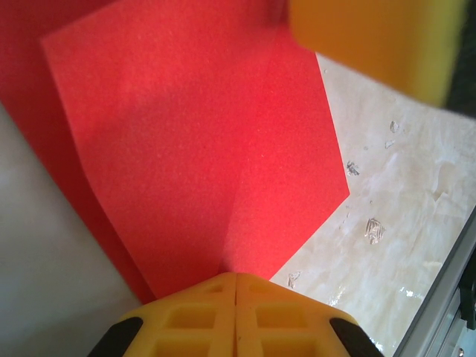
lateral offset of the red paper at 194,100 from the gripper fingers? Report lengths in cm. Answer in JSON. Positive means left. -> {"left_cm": 1.1}
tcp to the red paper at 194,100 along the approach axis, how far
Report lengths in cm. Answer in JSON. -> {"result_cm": 1.1}
